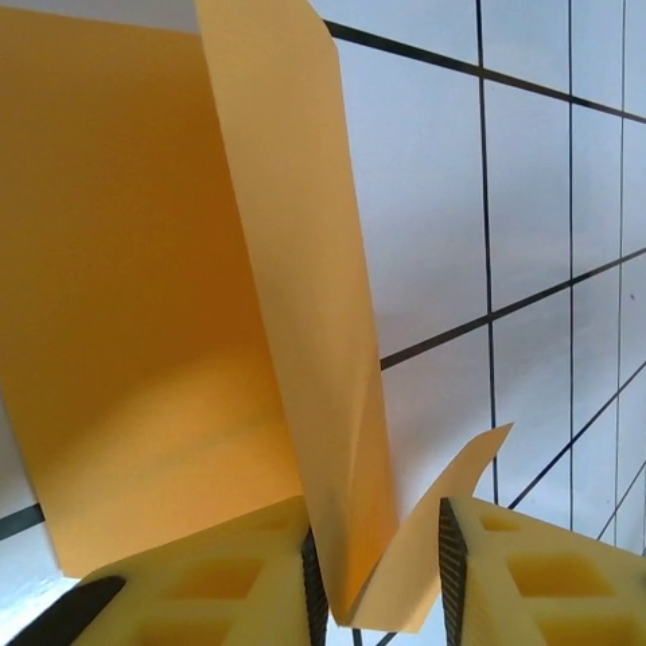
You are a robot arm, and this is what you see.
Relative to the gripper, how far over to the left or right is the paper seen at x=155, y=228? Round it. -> 5 cm left
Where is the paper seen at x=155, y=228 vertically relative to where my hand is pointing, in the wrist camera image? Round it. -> 4 cm up
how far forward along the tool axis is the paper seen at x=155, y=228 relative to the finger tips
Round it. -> 4 cm
